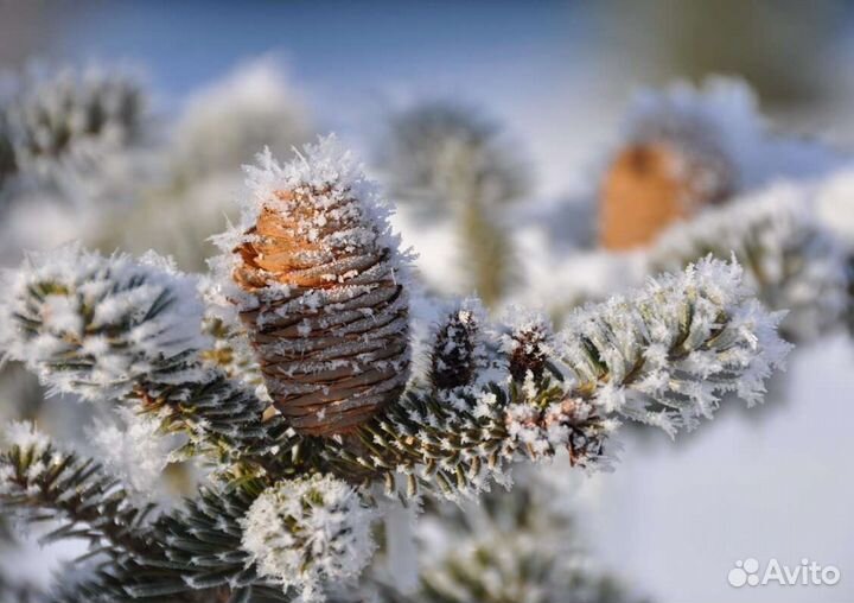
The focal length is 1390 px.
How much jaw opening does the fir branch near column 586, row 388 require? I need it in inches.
1.2 inches

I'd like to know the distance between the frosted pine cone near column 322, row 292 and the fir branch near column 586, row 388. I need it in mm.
62 millimeters

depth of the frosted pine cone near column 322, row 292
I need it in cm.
31.0 centimeters

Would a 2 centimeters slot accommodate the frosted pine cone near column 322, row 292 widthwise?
no

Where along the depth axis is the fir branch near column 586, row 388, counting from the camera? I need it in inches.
11.9 inches

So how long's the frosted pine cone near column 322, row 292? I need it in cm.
6.4 centimeters

